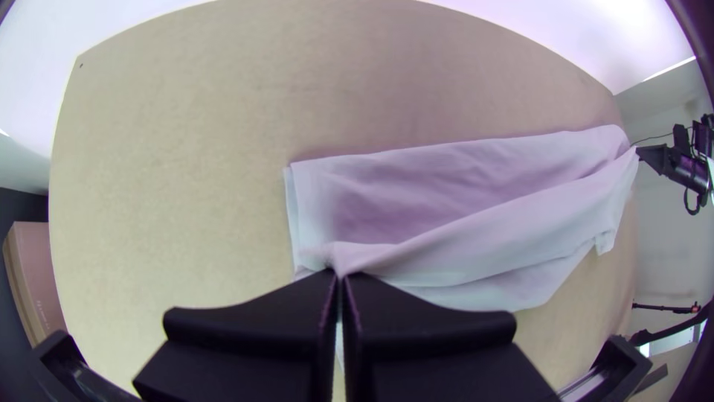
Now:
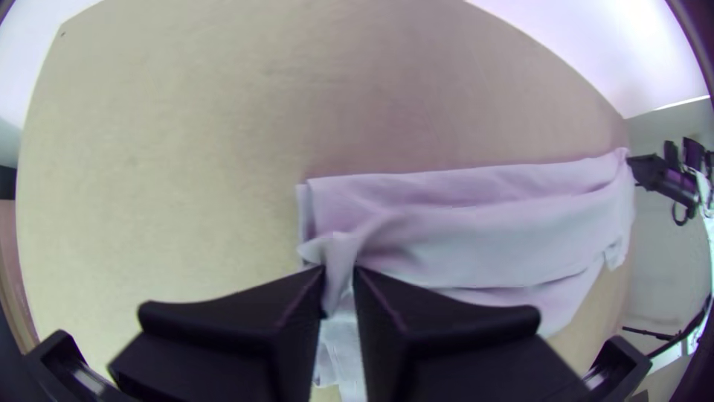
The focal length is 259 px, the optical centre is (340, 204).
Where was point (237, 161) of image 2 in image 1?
[239, 155]
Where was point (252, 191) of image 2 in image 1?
[252, 176]
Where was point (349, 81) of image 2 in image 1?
[321, 86]
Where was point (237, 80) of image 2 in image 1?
[235, 95]
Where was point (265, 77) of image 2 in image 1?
[256, 91]
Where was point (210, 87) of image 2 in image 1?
[214, 102]
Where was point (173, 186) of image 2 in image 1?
[191, 178]
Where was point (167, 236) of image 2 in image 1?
[187, 217]
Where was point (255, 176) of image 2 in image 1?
[253, 165]
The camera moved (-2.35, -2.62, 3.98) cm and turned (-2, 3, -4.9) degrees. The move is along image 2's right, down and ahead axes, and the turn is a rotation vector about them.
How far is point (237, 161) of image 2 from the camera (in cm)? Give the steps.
In image 1: (239, 155)
Lens distortion: too large to triangulate
Estimated depth ≈ 14.3 cm
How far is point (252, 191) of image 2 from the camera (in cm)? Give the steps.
In image 1: (252, 176)
Lens distortion: small
Without the rotation = (252, 176) rotated by (2, -3, 4.9) degrees = (239, 158)
Shift in y = 158 - 191 = -33 px
Pixels from centre = 158 - 204 = -46 px
Depth = (focal length * move down - pixels from centre * move ahead) / shift = (259 * (-2.62) - (-46) * 3.98) / (-33) = (-678.58 - (-183.08)) / (-33) = -495.5 / (-33) = 15.0 cm
